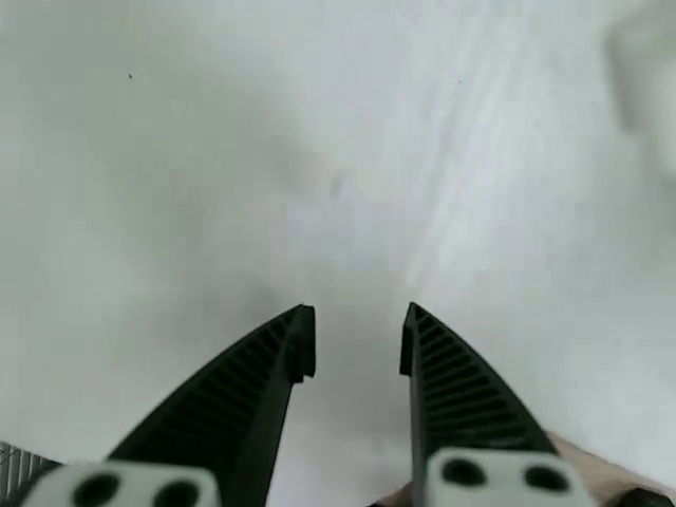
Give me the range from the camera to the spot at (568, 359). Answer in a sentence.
In this image, the depth of the spot at (568, 359) is roughly 7.0 in.
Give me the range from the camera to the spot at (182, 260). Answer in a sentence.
In this image, the depth of the spot at (182, 260) is roughly 7.4 in.
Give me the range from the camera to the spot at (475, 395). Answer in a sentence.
In this image, the depth of the spot at (475, 395) is roughly 3.7 in.
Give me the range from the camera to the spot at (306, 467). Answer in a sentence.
In this image, the depth of the spot at (306, 467) is roughly 8.1 in.
